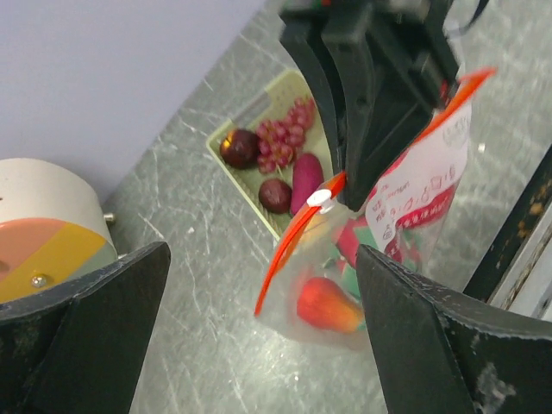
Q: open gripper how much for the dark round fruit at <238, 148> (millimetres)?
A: 67 mm
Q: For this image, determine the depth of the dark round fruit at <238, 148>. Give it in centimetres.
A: 57.0 cm from the camera.
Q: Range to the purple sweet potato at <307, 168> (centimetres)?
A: Somewhere near 53.8 cm.
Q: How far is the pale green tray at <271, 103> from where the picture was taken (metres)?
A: 0.605 m.
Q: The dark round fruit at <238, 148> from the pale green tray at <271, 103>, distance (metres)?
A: Just about 0.109 m.
